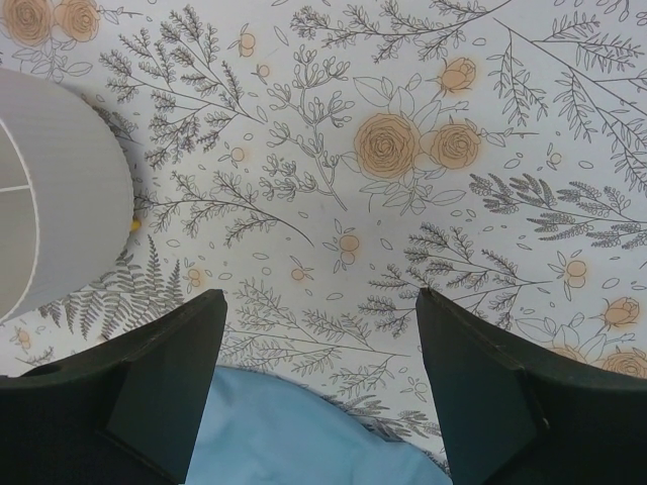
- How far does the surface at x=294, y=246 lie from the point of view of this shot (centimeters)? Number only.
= 26.9
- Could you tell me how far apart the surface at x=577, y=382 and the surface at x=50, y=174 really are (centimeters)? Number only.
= 23.2
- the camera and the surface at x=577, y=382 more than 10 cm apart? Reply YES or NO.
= NO
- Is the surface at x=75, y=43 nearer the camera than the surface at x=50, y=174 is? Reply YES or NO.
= NO
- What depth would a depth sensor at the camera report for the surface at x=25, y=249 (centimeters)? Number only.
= 27.2
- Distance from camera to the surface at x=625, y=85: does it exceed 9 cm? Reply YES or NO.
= YES
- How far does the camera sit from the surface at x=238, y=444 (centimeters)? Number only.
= 29.3
